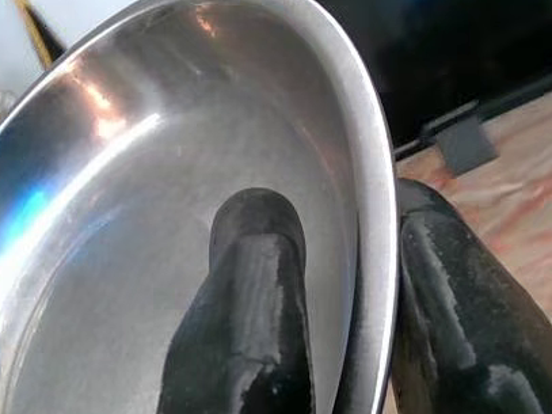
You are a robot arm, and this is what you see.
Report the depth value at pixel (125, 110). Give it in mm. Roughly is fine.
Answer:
187 mm
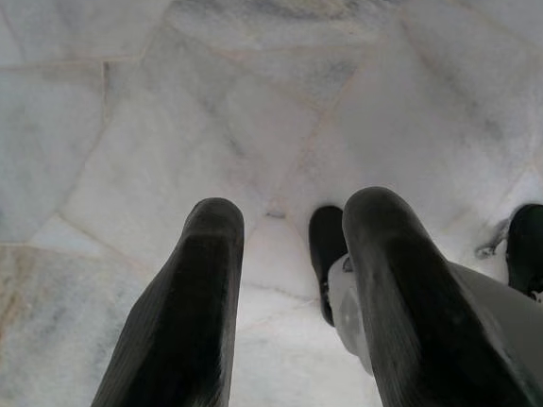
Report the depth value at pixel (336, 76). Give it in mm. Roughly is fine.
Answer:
616 mm
